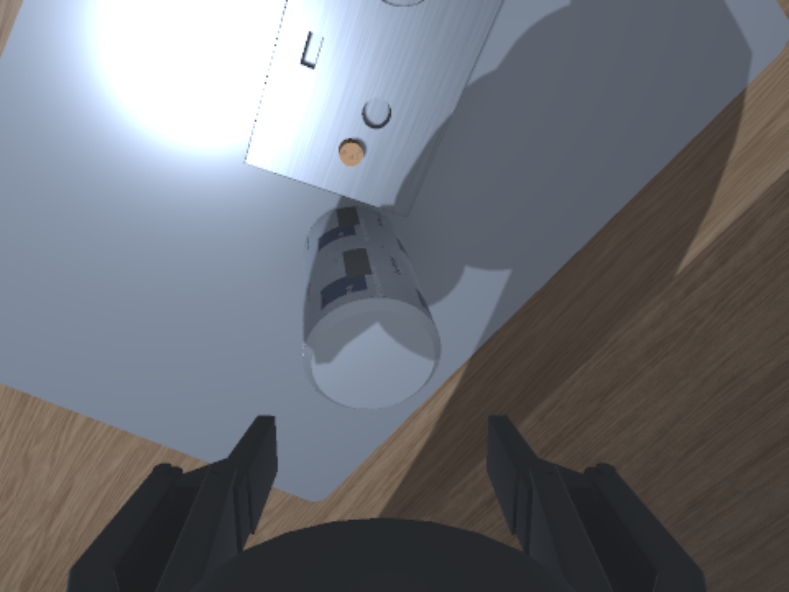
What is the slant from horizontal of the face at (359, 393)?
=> About 0 degrees.
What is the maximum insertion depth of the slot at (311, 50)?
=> About 0.9 cm.
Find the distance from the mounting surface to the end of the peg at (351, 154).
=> About 0.8 cm.
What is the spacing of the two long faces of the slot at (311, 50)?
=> About 0.7 cm.
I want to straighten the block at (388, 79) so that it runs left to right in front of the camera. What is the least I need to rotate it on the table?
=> About 67 degrees.
